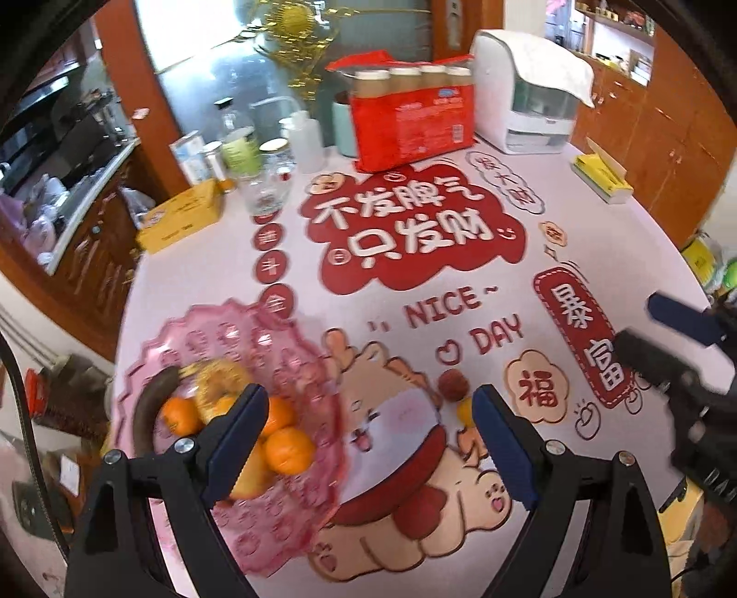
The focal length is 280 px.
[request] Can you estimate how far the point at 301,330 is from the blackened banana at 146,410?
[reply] approx. 207 mm
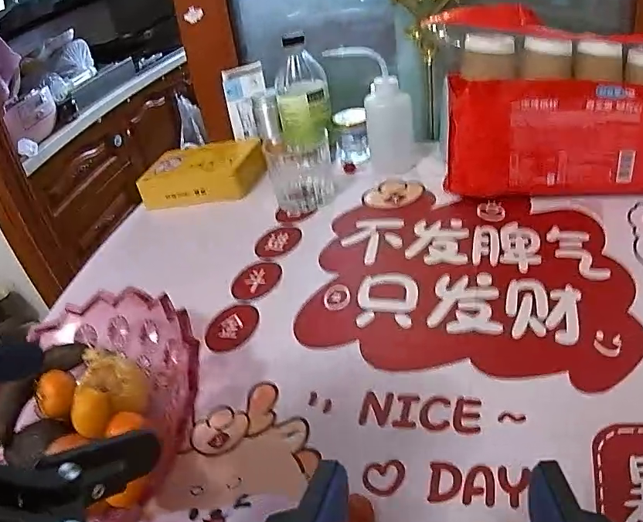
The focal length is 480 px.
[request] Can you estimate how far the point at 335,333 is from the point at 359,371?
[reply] approx. 50 mm
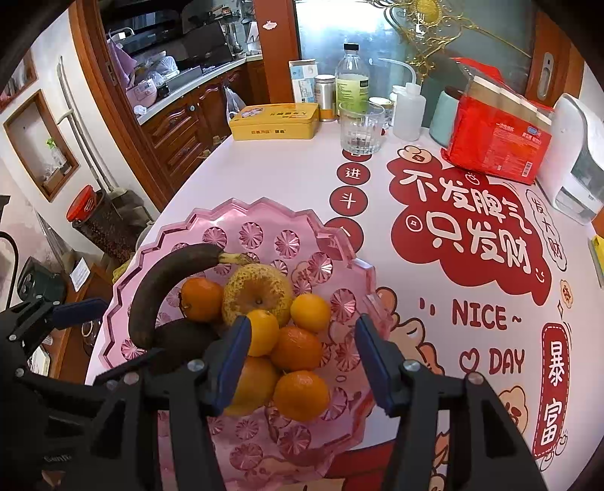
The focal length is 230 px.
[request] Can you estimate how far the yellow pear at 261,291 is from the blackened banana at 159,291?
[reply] approx. 107 mm
